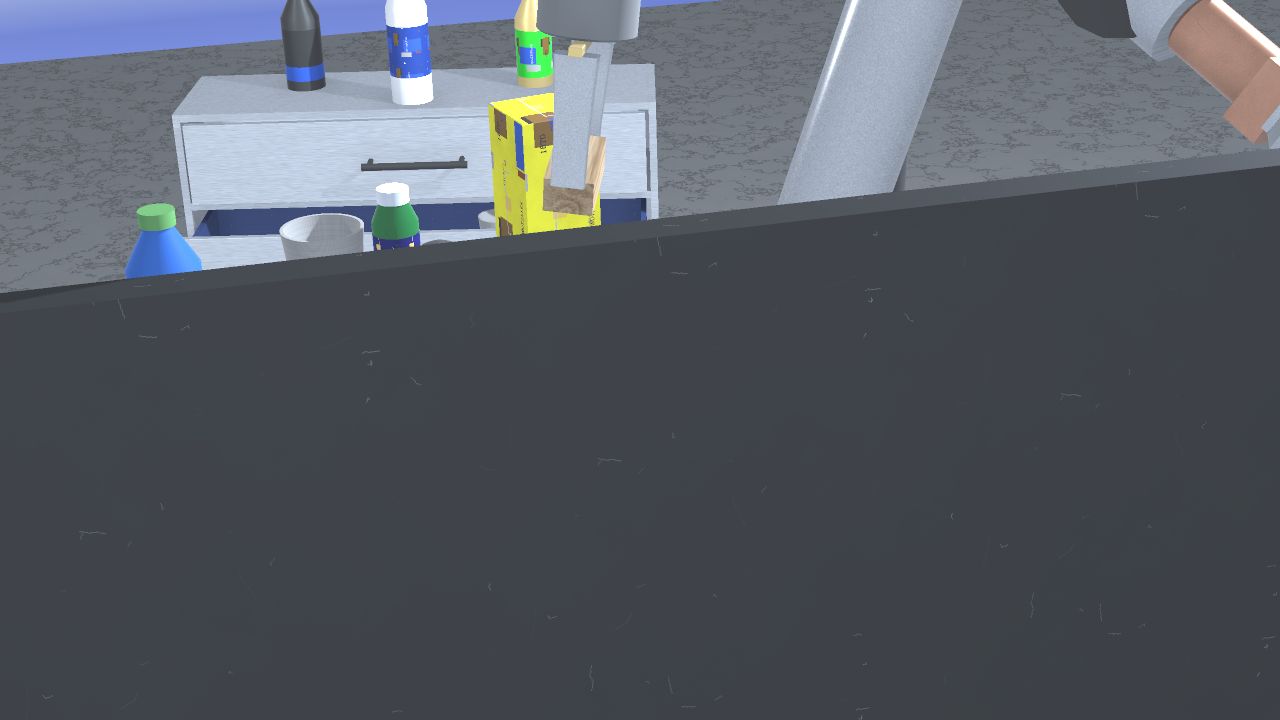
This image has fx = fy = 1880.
Question: Say which is nearer to the lens: the spot at pixel (505, 179) or the spot at pixel (1029, 94). Return JSON.
Answer: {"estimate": "spot at pixel (505, 179)"}

Question: Could you estimate how far the spot at pixel (354, 37) is from the camera (meters)? Return JSON.
Answer: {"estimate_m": 5.88}

Question: How far away from the viewer does the spot at pixel (514, 593) sit (meters)? Return JSON.
Answer: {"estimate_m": 0.76}

Question: Can you tell me whether the spot at pixel (193, 236) or the spot at pixel (352, 229) is closer to the camera? Return JSON.
Answer: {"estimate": "spot at pixel (352, 229)"}

Question: Range to the spot at pixel (675, 131) (meters)? Return JSON.
Answer: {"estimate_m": 4.89}

Question: What is the Euclidean distance between the spot at pixel (514, 593) and the spot at pixel (1029, 94) (meters)? Return JSON.
Answer: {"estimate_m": 4.56}

